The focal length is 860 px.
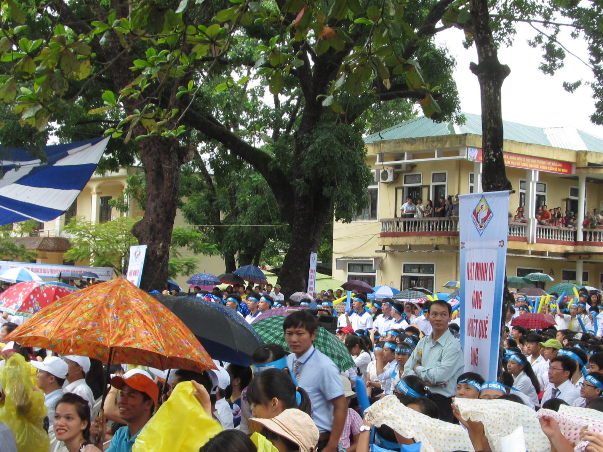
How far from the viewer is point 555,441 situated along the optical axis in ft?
11.2

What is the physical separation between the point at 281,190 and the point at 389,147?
15.3 metres

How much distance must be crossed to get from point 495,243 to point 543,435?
2061 millimetres

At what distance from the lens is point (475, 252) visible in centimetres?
562

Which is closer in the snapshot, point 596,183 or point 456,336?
point 456,336

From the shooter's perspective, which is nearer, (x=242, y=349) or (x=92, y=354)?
(x=92, y=354)

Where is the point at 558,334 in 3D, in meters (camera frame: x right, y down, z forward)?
(3.44, 1.46, 11.50)

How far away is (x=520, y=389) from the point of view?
7166 millimetres

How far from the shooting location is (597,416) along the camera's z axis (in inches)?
130

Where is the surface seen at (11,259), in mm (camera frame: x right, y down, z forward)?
(-12216, 1443, 36019)

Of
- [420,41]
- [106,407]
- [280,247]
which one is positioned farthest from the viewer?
[280,247]

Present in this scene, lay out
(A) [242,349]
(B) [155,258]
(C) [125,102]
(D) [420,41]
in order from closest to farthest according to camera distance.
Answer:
(A) [242,349] → (C) [125,102] → (B) [155,258] → (D) [420,41]

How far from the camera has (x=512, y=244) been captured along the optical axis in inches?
1247

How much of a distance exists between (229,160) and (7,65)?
6.48m

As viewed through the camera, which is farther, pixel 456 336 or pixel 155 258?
pixel 155 258

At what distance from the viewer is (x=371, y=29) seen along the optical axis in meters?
4.63

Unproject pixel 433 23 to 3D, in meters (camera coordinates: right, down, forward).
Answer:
(2.23, -3.42, 14.89)

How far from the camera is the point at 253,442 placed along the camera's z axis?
3112 mm

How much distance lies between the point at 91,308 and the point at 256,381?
1.34 metres

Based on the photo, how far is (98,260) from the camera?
34.0 meters

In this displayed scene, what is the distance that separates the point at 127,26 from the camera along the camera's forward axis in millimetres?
4395

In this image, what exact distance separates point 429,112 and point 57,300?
2.89m

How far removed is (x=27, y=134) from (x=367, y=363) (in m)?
8.64
